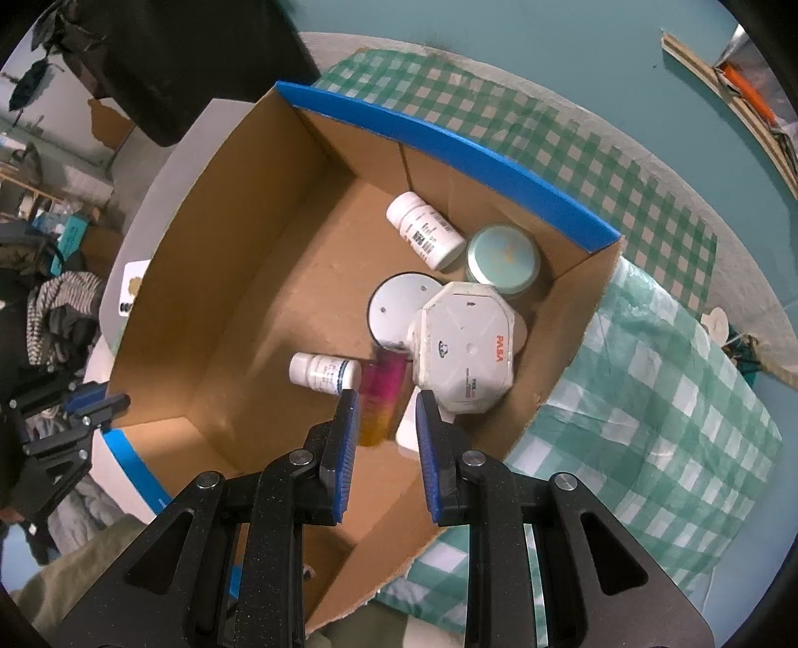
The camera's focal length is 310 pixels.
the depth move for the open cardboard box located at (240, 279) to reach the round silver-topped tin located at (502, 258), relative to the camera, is closer
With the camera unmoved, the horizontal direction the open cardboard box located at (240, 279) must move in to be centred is right.
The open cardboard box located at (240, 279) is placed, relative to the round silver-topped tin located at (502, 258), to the left in this shot.
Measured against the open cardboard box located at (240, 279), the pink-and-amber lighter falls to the right in the image.
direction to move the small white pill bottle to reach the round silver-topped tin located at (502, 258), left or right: right
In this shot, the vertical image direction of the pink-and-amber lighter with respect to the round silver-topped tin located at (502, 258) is down.
